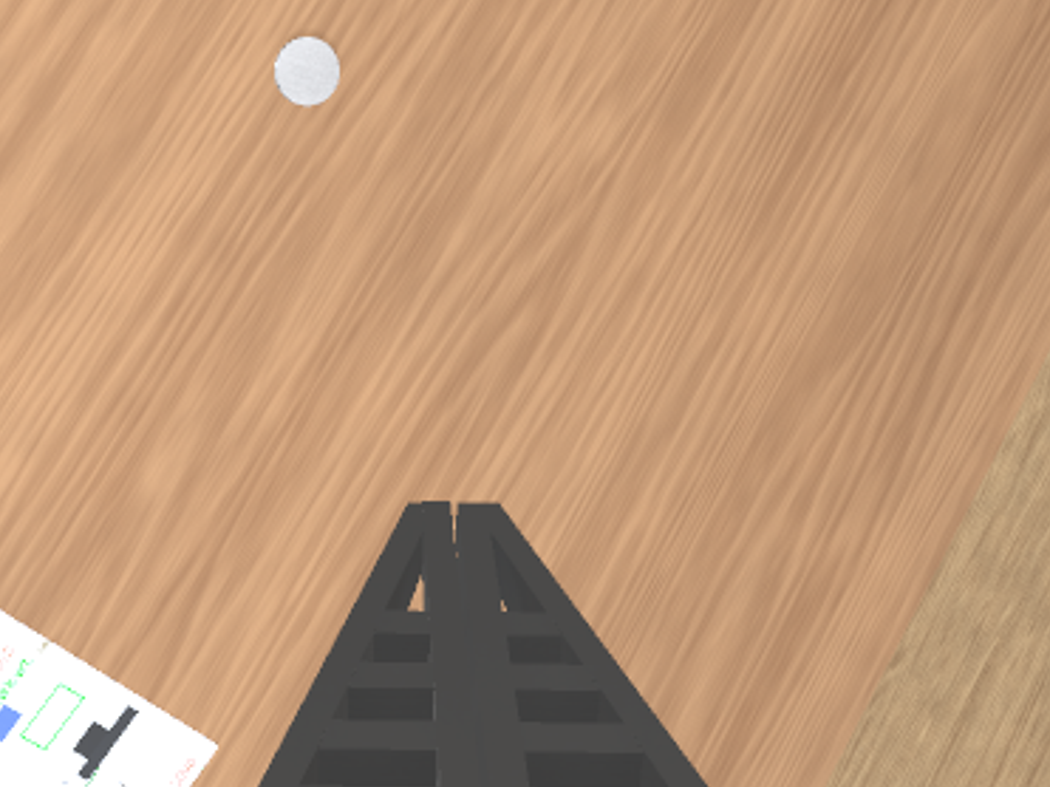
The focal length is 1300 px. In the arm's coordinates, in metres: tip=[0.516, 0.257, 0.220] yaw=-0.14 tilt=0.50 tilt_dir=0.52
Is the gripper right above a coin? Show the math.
Coin: at (307, 72)
Going straight down, the gripper lands at: (49, 237)
Offset right in the image ~ 0.080 m
Offset up in the image ~ 0.050 m
Image right, in the arm's axes = (cos(yaw), sin(yaw)) = (cos(-0.14), sin(-0.14)) = (0.990, -0.140)
Image up, in the arm's axes = (-sin(yaw), cos(yaw)) = (0.140, 0.990)
Move = offset right * image right + offset up * image up = 0.080 * (0.990, -0.140) + 0.050 * (0.140, 0.990) = (0.086, 0.038) m
Goal = tip + move = (0.516, 0.257) + (0.086, 0.038) = (0.602, 0.295) m
Length of the move = sqrt(0.086**2 + 0.038**2) = 0.094 m
Lined up (within 0.02 m)? 0.094 >= 0.02, so no
